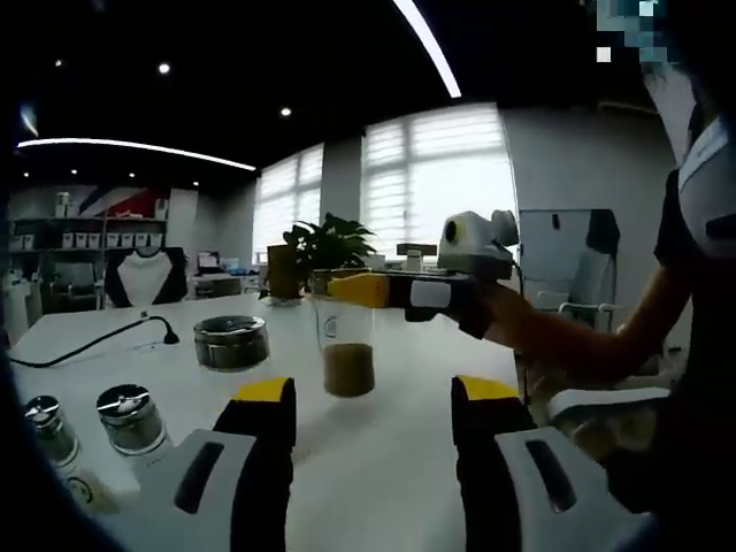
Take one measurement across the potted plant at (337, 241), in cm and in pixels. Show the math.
Actual size ≈ 32.9 cm
Opposite edges: (294, 255), (369, 231)
Size in pixels = √((369 - 294)² + (255 - 231)²) = 79 px
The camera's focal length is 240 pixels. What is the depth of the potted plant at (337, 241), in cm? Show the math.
Distance from the camera = focal length × actual size / size in pixels = 240 × 32.9 / 79 = 99.9 cm
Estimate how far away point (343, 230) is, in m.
0.967
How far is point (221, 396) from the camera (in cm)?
11.7
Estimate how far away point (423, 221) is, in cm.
243.1
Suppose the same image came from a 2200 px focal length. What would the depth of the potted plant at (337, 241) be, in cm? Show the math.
Distance from the camera = focal length × actual size / size in pixels = 2200 × 32.9 / 79 = 916.2 cm
